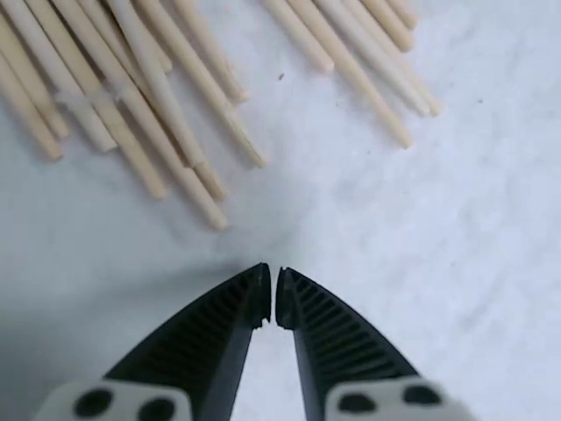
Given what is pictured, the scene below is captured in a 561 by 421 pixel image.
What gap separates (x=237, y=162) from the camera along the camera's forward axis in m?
0.13

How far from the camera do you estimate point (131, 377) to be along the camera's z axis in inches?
3.18

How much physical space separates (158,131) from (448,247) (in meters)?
0.11

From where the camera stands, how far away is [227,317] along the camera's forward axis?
0.334ft

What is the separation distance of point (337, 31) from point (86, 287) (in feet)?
0.37

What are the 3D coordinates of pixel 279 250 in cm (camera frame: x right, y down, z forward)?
(-0.3, 1.3, 13.2)

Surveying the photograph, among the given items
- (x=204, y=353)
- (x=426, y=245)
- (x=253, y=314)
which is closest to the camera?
(x=204, y=353)

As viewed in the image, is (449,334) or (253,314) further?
(449,334)

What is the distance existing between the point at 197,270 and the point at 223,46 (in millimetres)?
72

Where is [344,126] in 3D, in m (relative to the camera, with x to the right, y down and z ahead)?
(0.019, -0.028, 0.133)

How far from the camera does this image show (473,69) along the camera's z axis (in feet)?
0.46

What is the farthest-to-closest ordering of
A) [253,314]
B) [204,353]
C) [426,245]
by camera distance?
[426,245], [253,314], [204,353]

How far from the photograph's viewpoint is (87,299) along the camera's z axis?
0.400ft

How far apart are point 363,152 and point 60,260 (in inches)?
4.01

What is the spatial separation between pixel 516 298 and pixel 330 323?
0.09m

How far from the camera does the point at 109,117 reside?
119 mm

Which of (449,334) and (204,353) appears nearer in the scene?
(204,353)

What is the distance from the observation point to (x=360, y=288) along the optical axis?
0.14 metres

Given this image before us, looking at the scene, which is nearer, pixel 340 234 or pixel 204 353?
pixel 204 353

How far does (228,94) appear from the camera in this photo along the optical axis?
0.12 metres

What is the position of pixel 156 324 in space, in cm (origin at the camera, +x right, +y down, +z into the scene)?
(-4.2, 3.6, 12.6)

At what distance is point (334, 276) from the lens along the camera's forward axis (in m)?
0.14

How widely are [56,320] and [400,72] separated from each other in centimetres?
13.5
